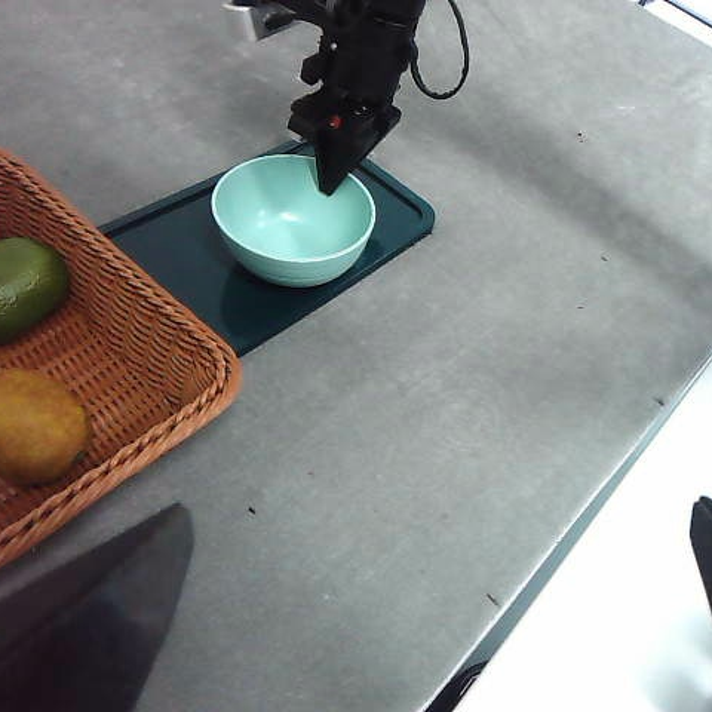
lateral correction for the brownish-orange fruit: Left
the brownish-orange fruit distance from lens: 36.8 centimetres
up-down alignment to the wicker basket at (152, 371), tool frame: Down by 9.3 centimetres
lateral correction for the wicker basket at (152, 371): Left
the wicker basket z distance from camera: 44.4 centimetres
